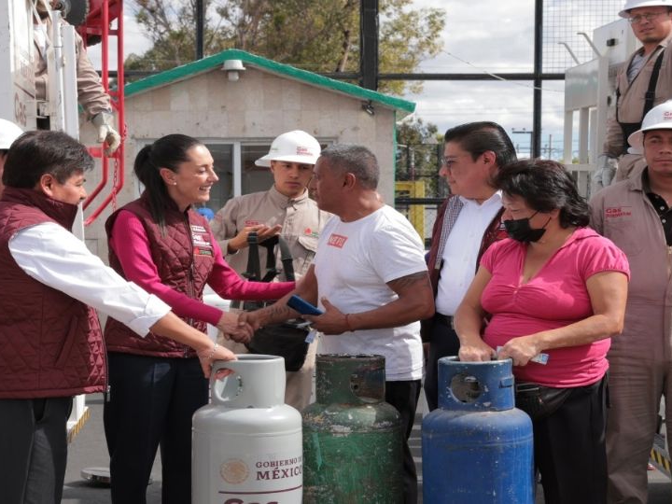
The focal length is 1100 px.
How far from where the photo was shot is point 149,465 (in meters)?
4.72

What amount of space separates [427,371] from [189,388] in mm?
1202

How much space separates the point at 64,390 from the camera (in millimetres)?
3984

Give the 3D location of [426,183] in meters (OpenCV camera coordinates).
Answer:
(1.43, -1.09, 17.43)

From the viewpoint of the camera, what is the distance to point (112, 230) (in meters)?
4.80

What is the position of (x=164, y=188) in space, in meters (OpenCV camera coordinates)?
(-0.77, -0.29, 4.90)

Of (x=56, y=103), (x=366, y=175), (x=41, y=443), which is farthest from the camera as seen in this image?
(x=56, y=103)

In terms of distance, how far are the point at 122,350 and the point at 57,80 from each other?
1822mm

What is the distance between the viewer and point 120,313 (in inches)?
160

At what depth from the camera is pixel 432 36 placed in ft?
74.5

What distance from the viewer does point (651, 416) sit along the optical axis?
199 inches

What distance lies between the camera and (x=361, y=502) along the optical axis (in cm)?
450

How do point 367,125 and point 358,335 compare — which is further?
point 367,125

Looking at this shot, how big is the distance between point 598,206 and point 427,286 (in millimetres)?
1044

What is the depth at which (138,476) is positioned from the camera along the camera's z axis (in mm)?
4699

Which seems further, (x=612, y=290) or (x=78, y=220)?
(x=78, y=220)

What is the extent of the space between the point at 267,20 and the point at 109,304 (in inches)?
771

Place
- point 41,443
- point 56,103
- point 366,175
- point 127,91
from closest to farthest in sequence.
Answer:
point 41,443 → point 366,175 → point 56,103 → point 127,91

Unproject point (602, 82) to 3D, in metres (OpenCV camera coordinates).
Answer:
(1.98, -1.26, 8.22)

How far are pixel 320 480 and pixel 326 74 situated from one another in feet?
42.8

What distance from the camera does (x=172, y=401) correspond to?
189 inches

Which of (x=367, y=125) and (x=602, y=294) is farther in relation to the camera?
(x=367, y=125)

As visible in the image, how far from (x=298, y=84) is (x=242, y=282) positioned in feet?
31.6
